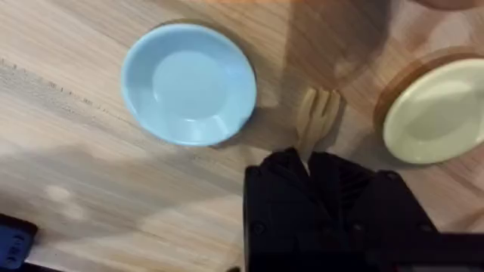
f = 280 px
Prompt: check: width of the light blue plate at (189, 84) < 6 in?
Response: Yep.

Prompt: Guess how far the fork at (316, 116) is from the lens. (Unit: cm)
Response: 18.7 cm.

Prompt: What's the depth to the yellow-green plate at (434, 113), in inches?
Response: 7.4 in.

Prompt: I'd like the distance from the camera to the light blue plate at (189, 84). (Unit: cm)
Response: 16.9 cm.

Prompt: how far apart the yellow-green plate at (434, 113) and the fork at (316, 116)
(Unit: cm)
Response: 8.1 cm.

